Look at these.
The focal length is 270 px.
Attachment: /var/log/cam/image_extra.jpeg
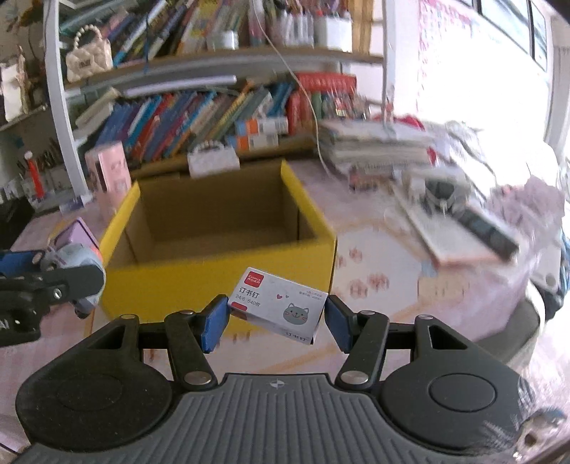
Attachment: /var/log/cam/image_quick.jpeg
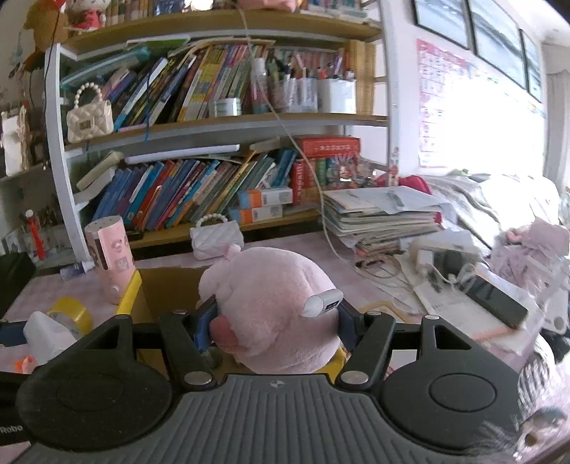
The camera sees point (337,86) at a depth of six hundred twelve millimetres.
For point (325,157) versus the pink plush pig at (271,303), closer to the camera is the pink plush pig at (271,303).
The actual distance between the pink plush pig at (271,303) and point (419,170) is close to one thousand three hundred fifty-five millimetres.
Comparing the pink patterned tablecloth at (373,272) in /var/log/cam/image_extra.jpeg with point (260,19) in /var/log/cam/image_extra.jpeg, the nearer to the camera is the pink patterned tablecloth at (373,272) in /var/log/cam/image_extra.jpeg.
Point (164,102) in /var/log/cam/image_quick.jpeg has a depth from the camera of five hundred ninety-three millimetres.
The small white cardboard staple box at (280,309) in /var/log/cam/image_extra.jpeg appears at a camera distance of one hundred thirty-two millimetres.
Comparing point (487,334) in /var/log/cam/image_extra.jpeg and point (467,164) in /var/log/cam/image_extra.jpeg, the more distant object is point (467,164) in /var/log/cam/image_extra.jpeg.
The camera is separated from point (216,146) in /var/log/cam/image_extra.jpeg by six hundred ninety-four millimetres.
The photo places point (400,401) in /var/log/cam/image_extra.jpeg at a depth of forty-five millimetres.
